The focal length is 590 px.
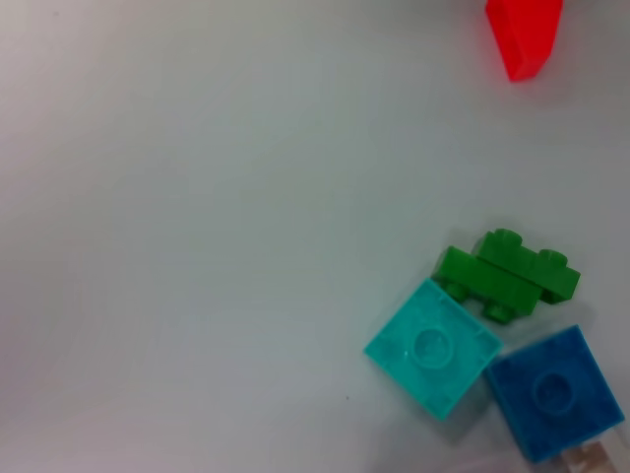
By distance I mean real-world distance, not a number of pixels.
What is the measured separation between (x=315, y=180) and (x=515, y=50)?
0.081 m

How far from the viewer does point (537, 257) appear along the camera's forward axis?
18.8 cm

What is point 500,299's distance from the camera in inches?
7.30

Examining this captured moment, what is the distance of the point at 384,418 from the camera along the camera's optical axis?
0.191 meters

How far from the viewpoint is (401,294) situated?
19.9 centimetres

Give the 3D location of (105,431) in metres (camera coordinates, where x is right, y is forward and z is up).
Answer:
(-0.068, 0.190, -0.060)

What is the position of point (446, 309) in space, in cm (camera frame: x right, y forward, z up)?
(4.0, 18.8, -2.2)

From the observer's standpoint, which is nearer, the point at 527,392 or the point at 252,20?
the point at 527,392

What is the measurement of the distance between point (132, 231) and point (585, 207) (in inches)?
6.09

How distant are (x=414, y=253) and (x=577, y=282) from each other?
0.051 m

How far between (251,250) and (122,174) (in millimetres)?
53

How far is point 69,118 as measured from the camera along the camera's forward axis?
0.213 metres

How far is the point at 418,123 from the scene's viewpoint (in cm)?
21.2

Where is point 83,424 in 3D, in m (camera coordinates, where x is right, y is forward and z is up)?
(-0.075, 0.190, -0.058)

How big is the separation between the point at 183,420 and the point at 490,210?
0.403ft

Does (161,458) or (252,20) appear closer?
(161,458)

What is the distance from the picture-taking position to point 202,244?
20.3cm

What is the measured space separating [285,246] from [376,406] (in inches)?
2.36

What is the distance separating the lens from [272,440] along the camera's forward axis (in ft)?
0.620

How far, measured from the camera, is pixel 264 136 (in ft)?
0.693

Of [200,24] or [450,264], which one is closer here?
[450,264]
